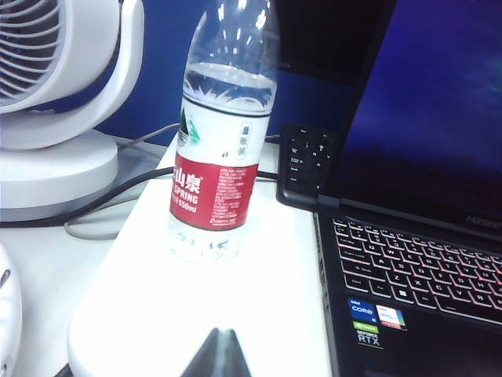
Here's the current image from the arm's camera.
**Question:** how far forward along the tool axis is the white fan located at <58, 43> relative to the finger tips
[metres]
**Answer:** 0.253 meters.

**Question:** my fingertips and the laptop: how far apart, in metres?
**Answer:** 0.322 meters.

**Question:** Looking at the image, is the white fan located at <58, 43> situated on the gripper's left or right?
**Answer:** Left.

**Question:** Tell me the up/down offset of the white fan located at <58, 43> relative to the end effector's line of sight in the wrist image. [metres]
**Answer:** Up by 0.041 meters.

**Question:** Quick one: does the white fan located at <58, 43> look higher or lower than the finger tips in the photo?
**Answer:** Higher.

